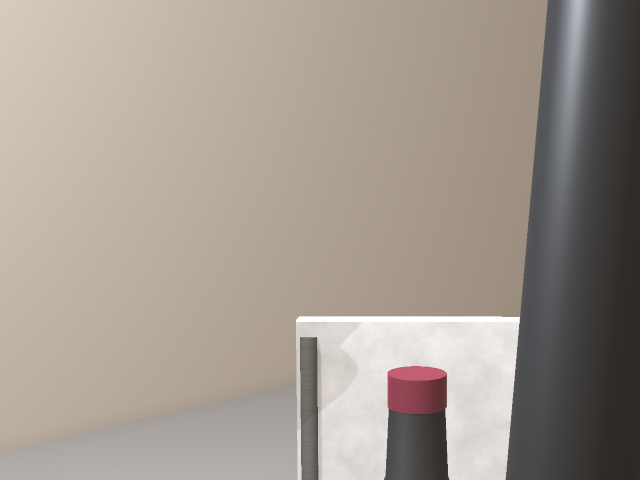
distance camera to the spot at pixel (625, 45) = 0.41 metres
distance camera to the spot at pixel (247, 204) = 4.71 metres
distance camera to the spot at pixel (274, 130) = 4.76 metres
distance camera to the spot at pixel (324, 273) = 5.01 metres
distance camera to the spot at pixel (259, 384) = 4.84 metres
